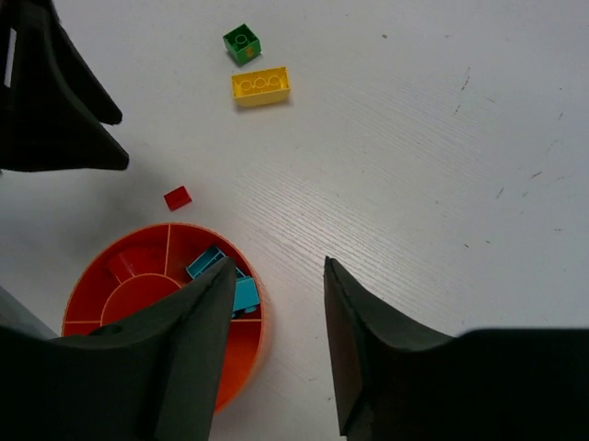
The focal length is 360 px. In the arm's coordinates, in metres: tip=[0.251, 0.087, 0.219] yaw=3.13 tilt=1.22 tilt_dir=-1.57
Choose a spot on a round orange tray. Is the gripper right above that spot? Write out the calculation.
Round orange tray: pixel (132, 282)
Going straight down, the gripper lands at: (299, 312)
Error right in the image ~ -0.109 m
Error up in the image ~ 0.010 m
Image right, in the arm's axes = (cos(yaw), sin(yaw)) = (cos(3.13), sin(3.13)) = (-1.000, 0.012)
Image up, in the arm's axes = (-sin(yaw), cos(yaw)) = (-0.012, -1.000)
Move = error right * image right + error up * image up = -0.109 * (-1.000, 0.012) + 0.010 * (-0.012, -1.000) = (0.109, -0.011) m
Goal = tip + move = (0.251, 0.087) + (0.109, -0.011) = (0.360, 0.076) m
Distance to move = sqrt(0.109**2 + (-0.011)**2) = 0.110 m
Lined up (within 0.02 m)? 0.110 >= 0.02, so no
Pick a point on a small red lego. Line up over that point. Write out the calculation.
Small red lego: pixel (179, 197)
Going straight down, the gripper lands at: (299, 312)
Error right in the image ~ -0.126 m
Error up in the image ~ 0.118 m
Image right, in the arm's axes = (cos(yaw), sin(yaw)) = (cos(3.13), sin(3.13)) = (-1.000, 0.012)
Image up, in the arm's axes = (-sin(yaw), cos(yaw)) = (-0.012, -1.000)
Move = error right * image right + error up * image up = -0.126 * (-1.000, 0.012) + 0.118 * (-0.012, -1.000) = (0.125, -0.120) m
Goal = tip + move = (0.251, 0.087) + (0.125, -0.120) = (0.376, -0.033) m
Distance to move = sqrt(0.125**2 + (-0.120)**2) = 0.173 m
Lined up to begin with (within 0.02 m)? 0.173 >= 0.02, so no
